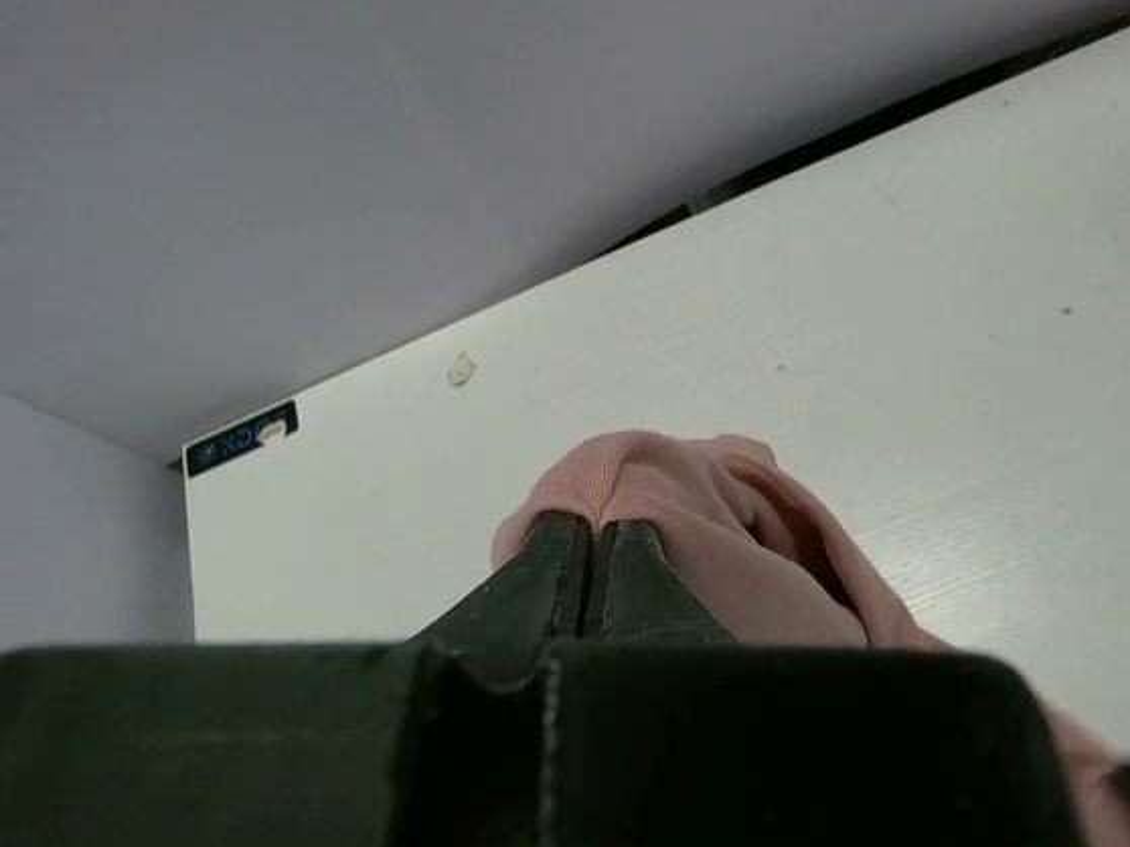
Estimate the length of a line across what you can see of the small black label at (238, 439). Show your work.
Real size ≈ 11.4 cm
Edges: (184, 464), (297, 414)
Size in the image = √((297 - 184)² + (464 - 414)²) = 124 px
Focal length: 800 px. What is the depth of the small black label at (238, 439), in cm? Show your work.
Depth = focal length × real size / size in the image = 800 × 11.4 / 124 = 73.5 cm
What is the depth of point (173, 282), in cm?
58.0
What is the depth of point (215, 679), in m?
0.03
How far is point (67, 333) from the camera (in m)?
0.58
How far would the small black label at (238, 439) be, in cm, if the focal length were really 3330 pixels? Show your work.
Depth = focal length × real size / size in the image = 3330 × 11.4 / 124 = 306.1 cm
